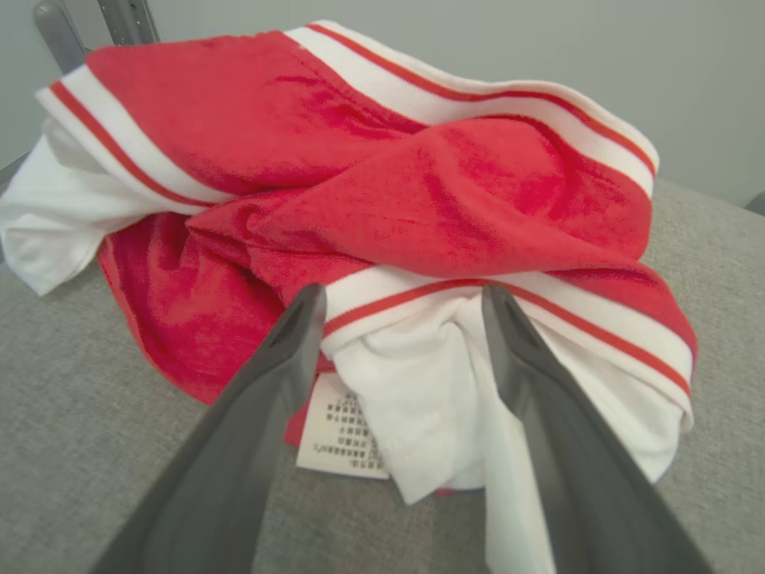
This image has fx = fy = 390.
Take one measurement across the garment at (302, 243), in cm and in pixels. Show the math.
Physical span ≈ 23.7 cm
Edge pixels: (22, 166), (695, 352)
Span in the image = √((695 − 22)² + (352 − 166)²) = 698 px
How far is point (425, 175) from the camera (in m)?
0.12
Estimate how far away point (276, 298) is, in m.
0.14
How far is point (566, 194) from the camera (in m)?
0.13
